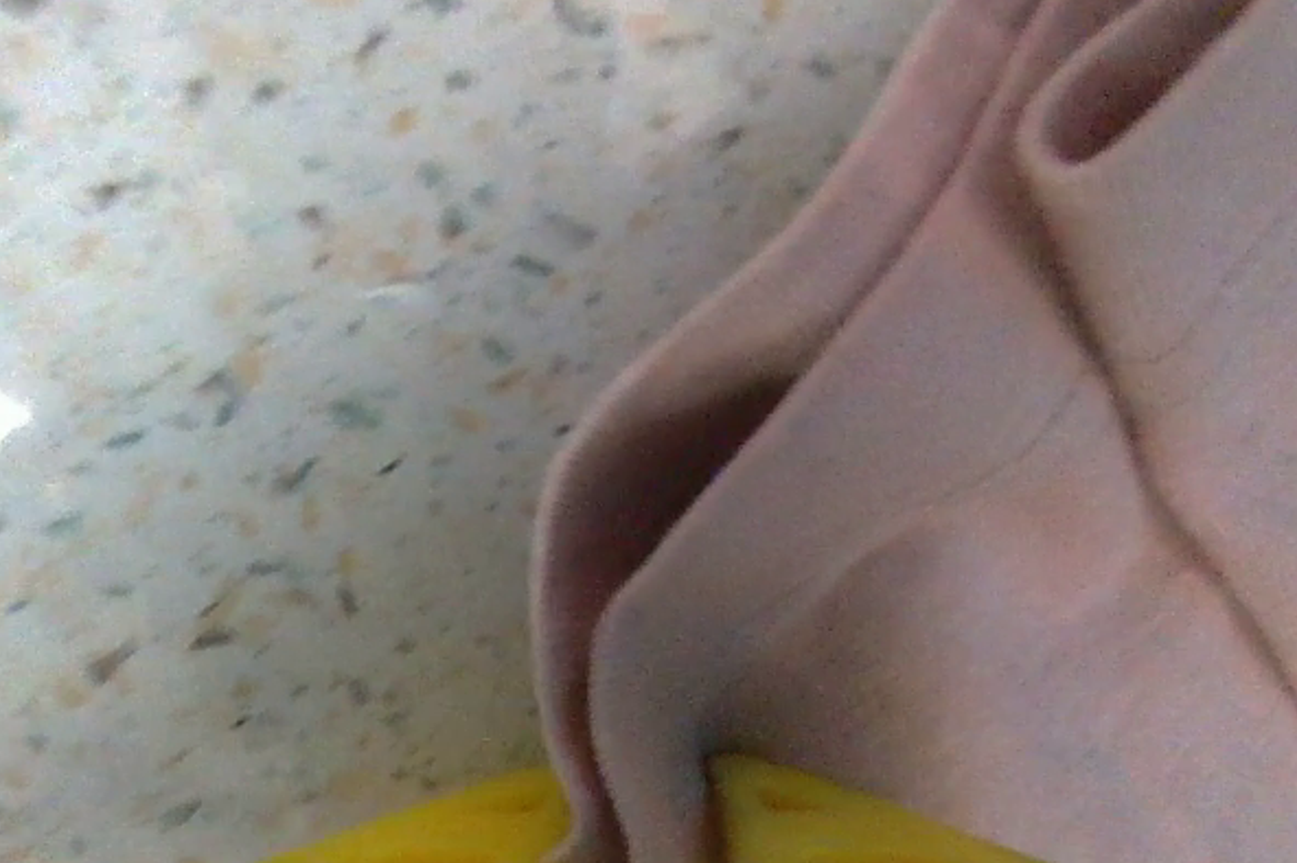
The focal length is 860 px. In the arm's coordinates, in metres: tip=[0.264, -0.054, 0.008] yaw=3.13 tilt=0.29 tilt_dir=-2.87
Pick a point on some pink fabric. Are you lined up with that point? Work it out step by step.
Pink fabric: pixel (954, 522)
Spot straight below the gripper: (651, 796)
Offset right in the picture: about 0.030 m
Offset up in the picture: about 0.031 m
Picture right, in the arm's axes = (cos(yaw), sin(yaw)) = (cos(3.13), sin(3.13)) = (-1.000, 0.012)
Picture up, in the arm's axes = (-sin(yaw), cos(yaw)) = (-0.012, -1.000)
Move = offset right * picture right + offset up * picture up = 0.030 * (-1.000, 0.012) + 0.031 * (-0.012, -1.000) = (-0.030, -0.031) m
New position = tip + move = (0.264, -0.054) + (-0.030, -0.031) = (0.234, -0.085) m
Length of the move = sqrt((-0.030)^2 + (-0.031)^2) = 0.043 m
Lined up (within 0.02 m)? 0.043 >= 0.02, so no
